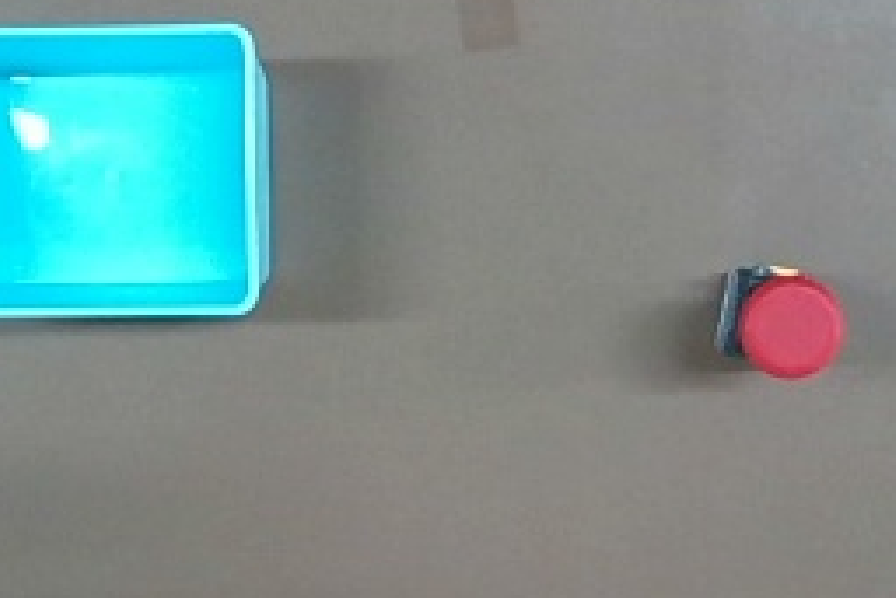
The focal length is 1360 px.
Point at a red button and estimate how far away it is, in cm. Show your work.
Location: (789, 319)
Edge pixels: (740, 328), (841, 328)
Apparent size = 841 - 740 = 101 px
Real size ≈ 3.7 cm
Distance = focal length × real size / apparent size = 1360 × 3.7 / 101 = 49.8 cm
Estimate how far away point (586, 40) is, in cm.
57.1
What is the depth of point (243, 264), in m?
0.576
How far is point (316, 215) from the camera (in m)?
0.576
